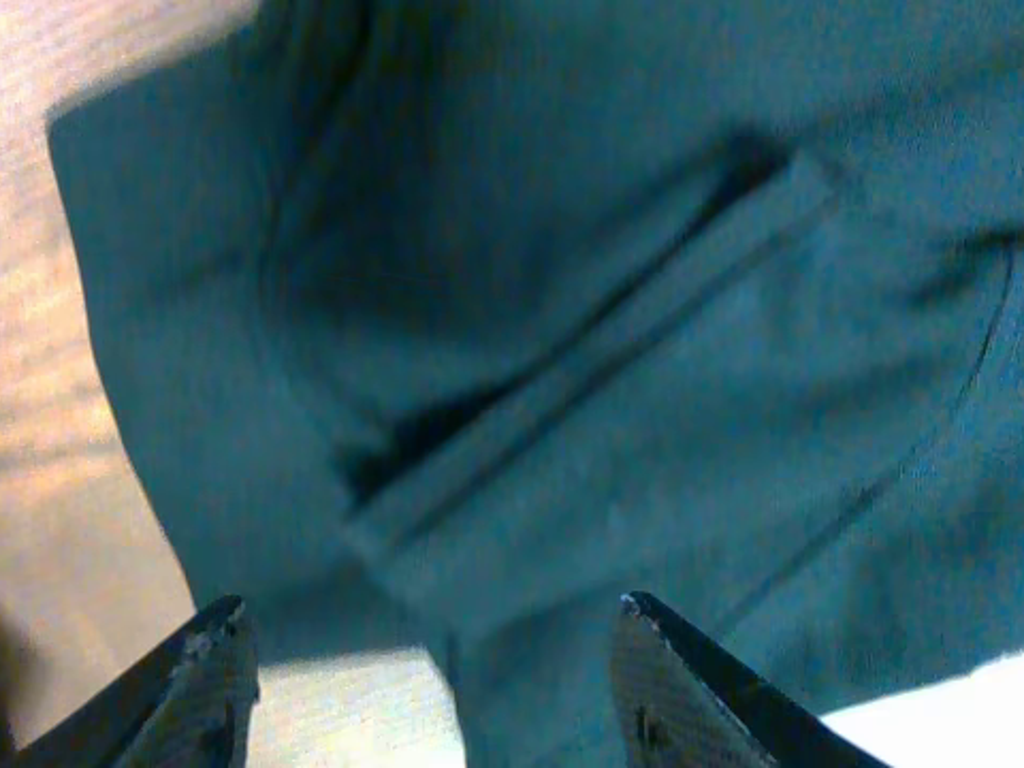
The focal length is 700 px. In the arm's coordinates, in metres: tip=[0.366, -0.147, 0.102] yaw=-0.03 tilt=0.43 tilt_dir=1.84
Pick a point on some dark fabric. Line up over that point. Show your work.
Dark fabric: pixel (596, 295)
Going straight down, the gripper lands at: (475, 491)
Gap right in the picture ≈ 0.031 m
Gap up in the picture ≈ 0.054 m
Picture right, in the arm's axes = (cos(yaw), sin(yaw)) = (cos(-0.03), sin(-0.03)) = (1.000, -0.030)
Picture up, in the arm's axes = (-sin(yaw), cos(yaw)) = (0.030, 1.000)
Move = gap right × picture right + gap up × picture up = 0.031 × (1.000, -0.030) + 0.054 × (0.030, 1.000) = (0.033, 0.053) m
Goal = tip + move = (0.366, -0.147) + (0.033, 0.053) = (0.399, -0.094) m
Length of the move = √(0.033² + 0.053²) = 0.062 m
Lined up to begin with (within 0.02 m)? 0.062 ≥ 0.02, so no
